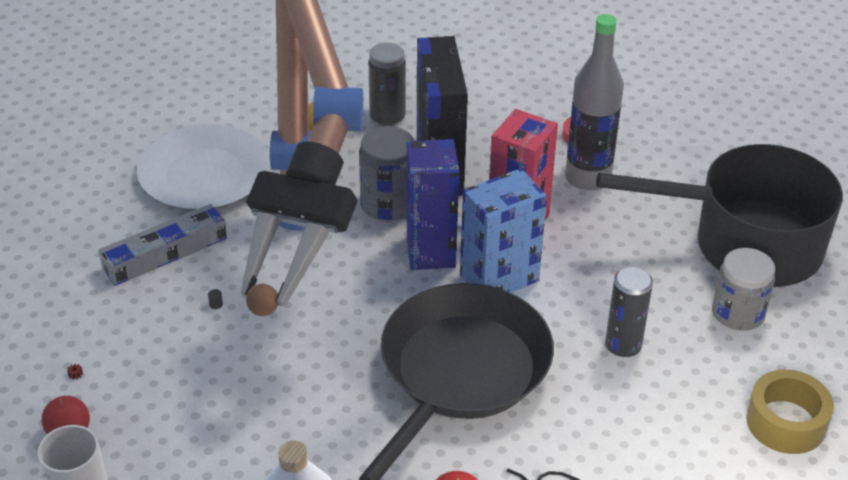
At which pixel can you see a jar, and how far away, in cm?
[387,83], 228.1 cm

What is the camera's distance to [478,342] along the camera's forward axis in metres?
1.98

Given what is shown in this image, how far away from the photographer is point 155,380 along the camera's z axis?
1.93 meters

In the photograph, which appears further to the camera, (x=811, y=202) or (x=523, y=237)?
(x=811, y=202)

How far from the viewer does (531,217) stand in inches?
77.62

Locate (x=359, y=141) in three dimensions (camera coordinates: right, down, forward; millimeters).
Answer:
(-107, -164, 2315)

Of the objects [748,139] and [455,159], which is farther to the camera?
[748,139]

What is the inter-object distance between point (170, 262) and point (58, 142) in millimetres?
364

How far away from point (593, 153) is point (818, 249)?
14.66 inches

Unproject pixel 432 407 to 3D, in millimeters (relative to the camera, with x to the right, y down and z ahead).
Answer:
(11, 222, 1841)

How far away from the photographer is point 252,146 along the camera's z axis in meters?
2.28

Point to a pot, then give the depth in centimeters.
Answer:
(761, 200), 220.6 centimeters

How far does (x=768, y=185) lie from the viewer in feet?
7.17

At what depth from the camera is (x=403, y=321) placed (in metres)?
1.97

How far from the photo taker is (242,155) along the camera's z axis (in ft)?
7.46

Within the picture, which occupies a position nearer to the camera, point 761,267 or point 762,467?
point 762,467

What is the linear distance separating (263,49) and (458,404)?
0.90 m

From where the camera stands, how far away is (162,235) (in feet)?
6.83

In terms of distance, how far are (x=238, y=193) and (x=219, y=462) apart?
52.1 cm
